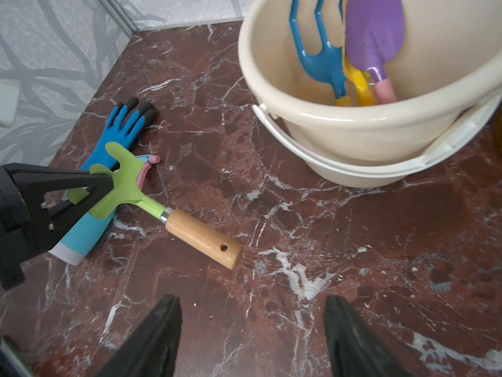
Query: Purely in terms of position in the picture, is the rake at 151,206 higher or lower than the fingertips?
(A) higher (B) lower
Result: A
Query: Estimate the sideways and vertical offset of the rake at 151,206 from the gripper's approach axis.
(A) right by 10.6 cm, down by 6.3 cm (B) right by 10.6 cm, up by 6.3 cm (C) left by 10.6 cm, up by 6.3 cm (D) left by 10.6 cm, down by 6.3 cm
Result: D
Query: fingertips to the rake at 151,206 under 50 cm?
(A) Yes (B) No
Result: A
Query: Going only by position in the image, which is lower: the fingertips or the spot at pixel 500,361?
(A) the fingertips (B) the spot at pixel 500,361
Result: B
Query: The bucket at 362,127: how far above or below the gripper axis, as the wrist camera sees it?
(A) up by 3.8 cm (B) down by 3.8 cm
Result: A
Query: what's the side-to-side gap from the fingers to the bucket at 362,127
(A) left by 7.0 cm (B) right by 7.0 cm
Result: B
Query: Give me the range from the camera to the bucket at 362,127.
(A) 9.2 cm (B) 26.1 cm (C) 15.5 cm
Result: C
